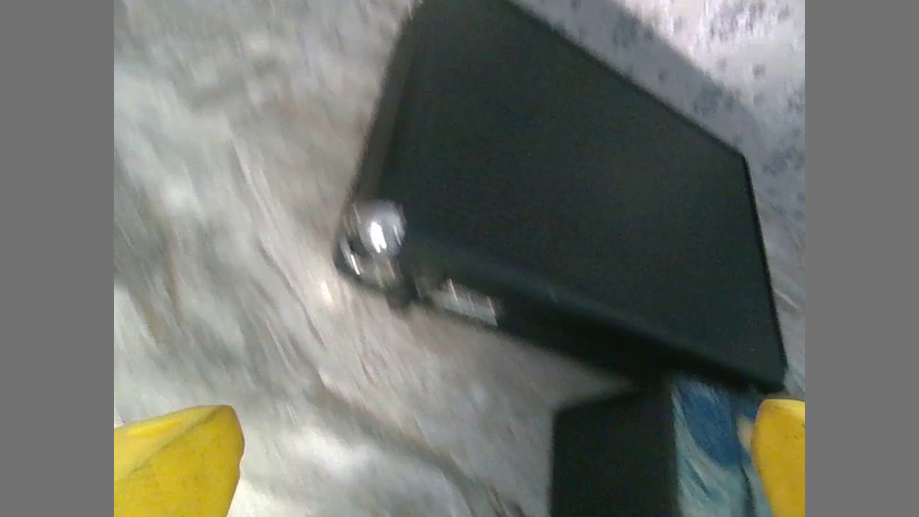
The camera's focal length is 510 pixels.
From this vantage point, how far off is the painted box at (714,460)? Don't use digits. Two hundred twenty-three millimetres
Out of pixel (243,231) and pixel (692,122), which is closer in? Pixel (243,231)
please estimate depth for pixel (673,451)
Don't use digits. Two hundred thirteen millimetres
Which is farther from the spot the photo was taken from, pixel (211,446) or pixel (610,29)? Pixel (610,29)
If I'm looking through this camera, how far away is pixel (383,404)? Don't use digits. Two hundred forty-four millimetres
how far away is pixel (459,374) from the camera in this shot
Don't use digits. Two hundred seventy millimetres
